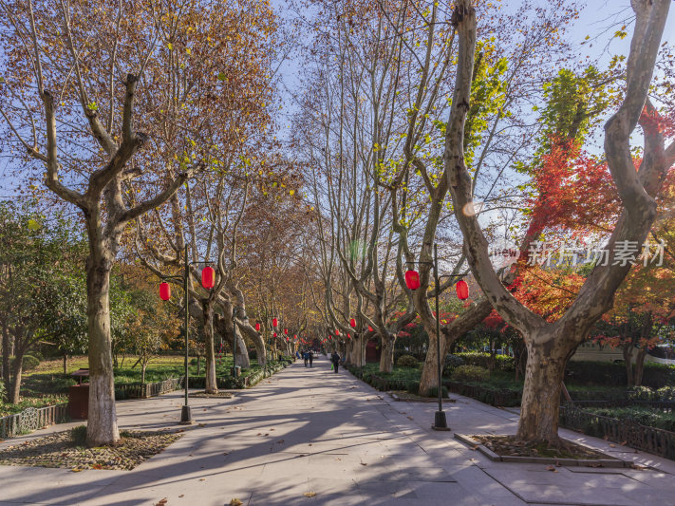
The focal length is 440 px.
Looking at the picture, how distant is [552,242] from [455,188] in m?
5.47

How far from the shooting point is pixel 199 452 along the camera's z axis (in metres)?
8.18

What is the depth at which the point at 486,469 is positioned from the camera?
7.18 meters

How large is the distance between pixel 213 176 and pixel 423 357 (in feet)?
95.5

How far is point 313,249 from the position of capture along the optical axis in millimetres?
34424

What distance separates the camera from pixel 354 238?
71.9 feet

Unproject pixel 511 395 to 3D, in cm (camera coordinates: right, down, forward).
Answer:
(602, 495, 1543)

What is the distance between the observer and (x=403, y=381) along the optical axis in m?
19.2

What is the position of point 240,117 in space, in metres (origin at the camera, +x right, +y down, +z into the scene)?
(-2.98, -4.16, 13.35)

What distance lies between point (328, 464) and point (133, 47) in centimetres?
1083

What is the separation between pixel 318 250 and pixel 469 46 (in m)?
30.8

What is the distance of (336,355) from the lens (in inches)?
1227

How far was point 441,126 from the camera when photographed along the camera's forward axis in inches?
471

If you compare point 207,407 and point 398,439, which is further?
point 207,407

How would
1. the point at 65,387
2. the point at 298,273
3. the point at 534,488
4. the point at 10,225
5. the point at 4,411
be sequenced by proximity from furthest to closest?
the point at 298,273, the point at 65,387, the point at 10,225, the point at 4,411, the point at 534,488

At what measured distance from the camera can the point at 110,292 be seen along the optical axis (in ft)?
51.7

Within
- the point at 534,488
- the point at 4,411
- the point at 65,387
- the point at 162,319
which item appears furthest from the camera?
the point at 162,319

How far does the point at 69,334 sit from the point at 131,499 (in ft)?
33.6

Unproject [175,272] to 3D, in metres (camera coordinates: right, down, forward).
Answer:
(-7.80, 0.96, 20.78)

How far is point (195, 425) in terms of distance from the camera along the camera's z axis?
10.8 metres

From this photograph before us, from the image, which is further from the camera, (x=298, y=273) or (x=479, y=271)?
(x=298, y=273)

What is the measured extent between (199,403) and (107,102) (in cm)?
1008
